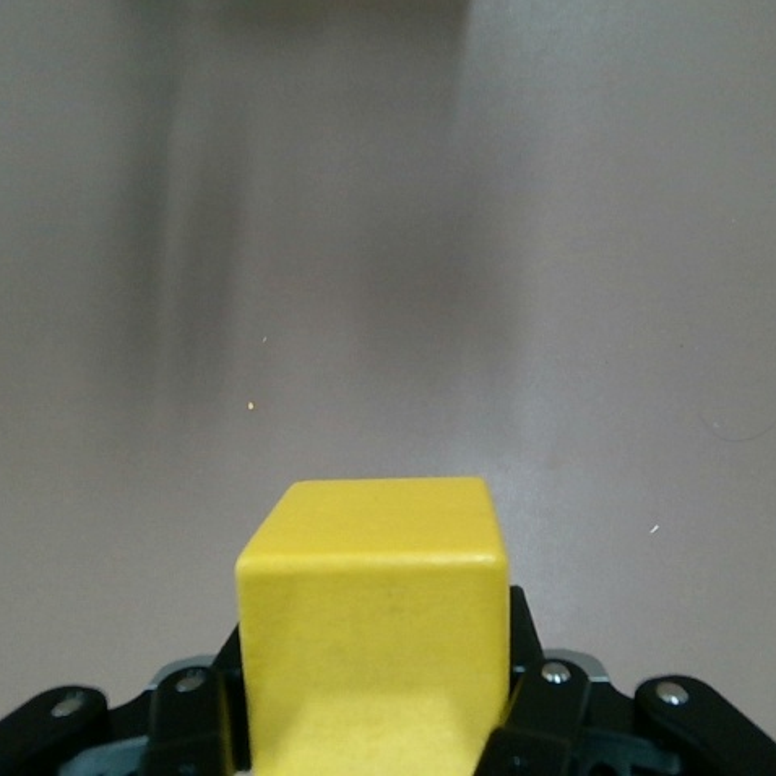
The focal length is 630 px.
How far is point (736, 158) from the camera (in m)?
0.394
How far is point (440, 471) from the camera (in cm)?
41.0
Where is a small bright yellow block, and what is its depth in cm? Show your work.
Position in the image: (374, 593)
Opposite edges: (241, 627), (507, 627)
Size in pixels = 507 - 241 = 266 px
True size ≈ 5.0 cm
Depth = focal length · true size / size in pixels = 630 · 5.0 / 266 = 11.8 cm
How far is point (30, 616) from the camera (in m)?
0.423
